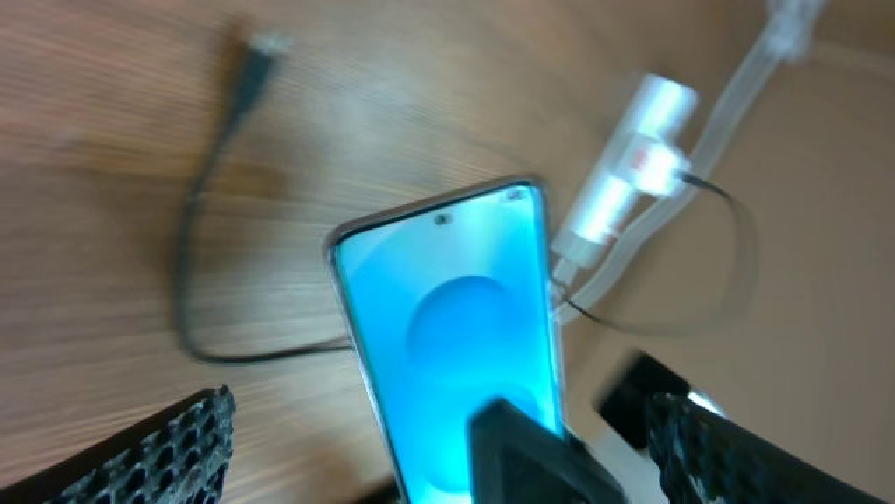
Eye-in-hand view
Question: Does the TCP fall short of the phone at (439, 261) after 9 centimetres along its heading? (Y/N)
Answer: N

